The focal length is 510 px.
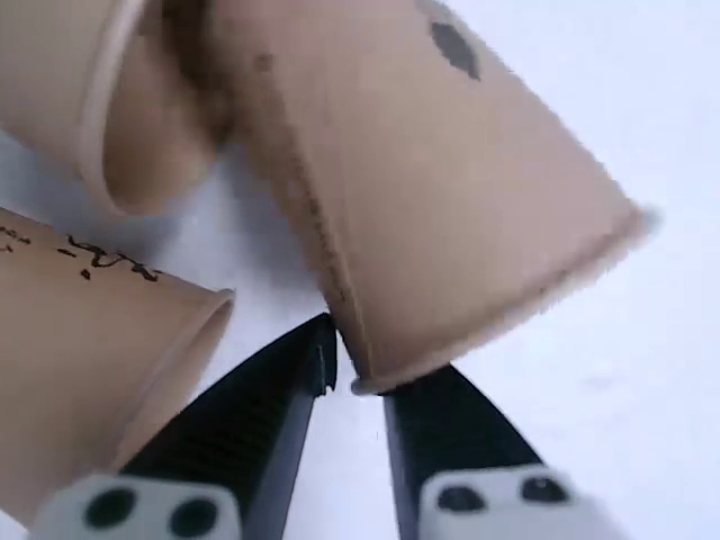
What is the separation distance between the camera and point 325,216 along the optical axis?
3.80 inches

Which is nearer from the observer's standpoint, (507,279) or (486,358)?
(507,279)

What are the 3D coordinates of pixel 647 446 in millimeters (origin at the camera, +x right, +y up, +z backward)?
(100, -64, -184)

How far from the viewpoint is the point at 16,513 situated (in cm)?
10.4

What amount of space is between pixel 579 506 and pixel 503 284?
0.04 m

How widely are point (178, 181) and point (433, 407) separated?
0.330 ft

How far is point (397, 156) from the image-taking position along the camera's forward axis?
0.09 metres

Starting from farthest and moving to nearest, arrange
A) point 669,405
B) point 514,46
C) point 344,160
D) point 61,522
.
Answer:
point 669,405
point 514,46
point 344,160
point 61,522

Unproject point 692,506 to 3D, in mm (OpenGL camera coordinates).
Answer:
(123, -90, -193)

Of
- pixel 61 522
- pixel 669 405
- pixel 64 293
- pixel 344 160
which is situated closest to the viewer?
pixel 61 522

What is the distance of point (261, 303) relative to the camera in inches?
6.53

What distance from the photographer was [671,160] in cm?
15.9

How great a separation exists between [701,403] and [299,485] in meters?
0.15

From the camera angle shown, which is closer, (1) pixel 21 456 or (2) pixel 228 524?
(2) pixel 228 524

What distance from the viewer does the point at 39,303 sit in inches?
4.29

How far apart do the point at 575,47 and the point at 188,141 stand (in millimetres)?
117

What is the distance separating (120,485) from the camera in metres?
0.07

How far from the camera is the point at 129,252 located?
0.16m

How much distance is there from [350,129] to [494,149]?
0.03m

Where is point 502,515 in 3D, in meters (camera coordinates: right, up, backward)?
(0.019, -0.035, -0.073)

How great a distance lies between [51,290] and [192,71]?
0.07 metres

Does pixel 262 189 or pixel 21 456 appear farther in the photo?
pixel 262 189

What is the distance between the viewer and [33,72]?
0.09m
